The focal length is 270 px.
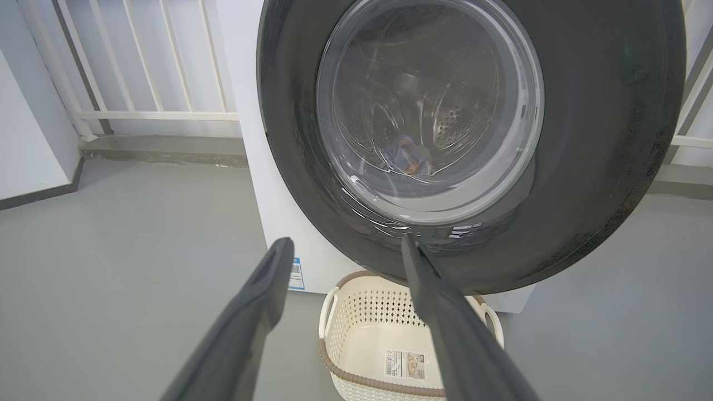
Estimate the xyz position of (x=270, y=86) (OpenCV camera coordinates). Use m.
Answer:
(-0.119, -0.153, 0.380)

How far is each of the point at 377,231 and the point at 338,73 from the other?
0.257m

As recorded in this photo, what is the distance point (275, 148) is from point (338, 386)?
38.0cm

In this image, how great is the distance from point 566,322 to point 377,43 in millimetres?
692

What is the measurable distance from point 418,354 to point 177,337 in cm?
49.5

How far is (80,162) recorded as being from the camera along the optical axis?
49.29 inches

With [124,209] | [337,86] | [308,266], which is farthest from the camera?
[124,209]

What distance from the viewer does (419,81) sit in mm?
399

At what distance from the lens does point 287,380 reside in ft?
1.608

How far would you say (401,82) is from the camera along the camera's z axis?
405mm

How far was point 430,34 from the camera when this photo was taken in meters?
0.364

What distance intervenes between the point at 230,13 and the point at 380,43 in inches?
8.25

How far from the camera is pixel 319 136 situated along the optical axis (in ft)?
1.451

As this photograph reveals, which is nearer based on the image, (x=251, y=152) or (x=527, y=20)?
(x=527, y=20)

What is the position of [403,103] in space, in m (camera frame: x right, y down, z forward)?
(0.075, -0.142, 0.420)

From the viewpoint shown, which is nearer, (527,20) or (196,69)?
(527,20)

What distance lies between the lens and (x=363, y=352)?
20.81 inches

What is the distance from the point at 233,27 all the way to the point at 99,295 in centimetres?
72.6

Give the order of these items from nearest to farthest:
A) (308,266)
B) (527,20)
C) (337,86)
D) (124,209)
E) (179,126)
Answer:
1. (527,20)
2. (337,86)
3. (308,266)
4. (124,209)
5. (179,126)

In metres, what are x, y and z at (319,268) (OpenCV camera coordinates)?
(-0.077, 0.162, 0.594)

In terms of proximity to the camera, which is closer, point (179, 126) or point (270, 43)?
point (270, 43)

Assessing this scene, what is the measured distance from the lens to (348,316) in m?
0.551

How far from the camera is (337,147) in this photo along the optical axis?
46.0 centimetres
